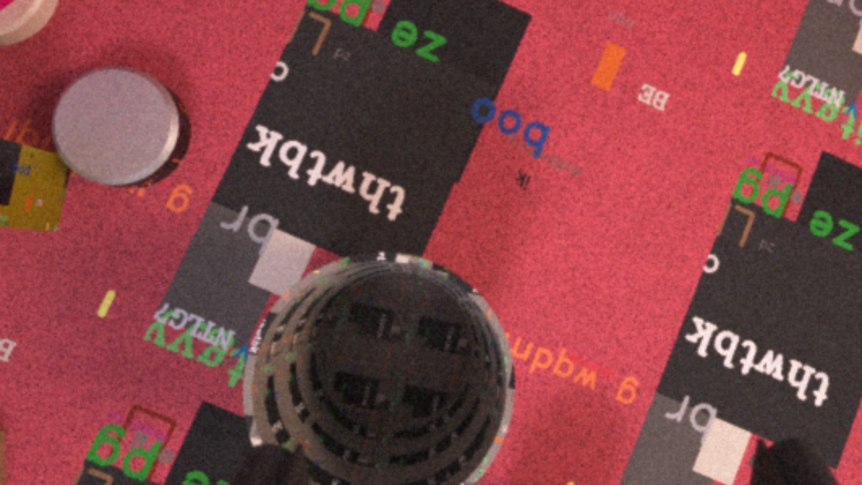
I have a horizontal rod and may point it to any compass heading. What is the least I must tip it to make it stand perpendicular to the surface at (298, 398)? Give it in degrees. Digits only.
3

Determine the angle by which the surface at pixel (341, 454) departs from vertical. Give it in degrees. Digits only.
3

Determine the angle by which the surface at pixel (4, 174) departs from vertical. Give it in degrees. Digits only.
0

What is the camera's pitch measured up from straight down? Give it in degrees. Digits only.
2

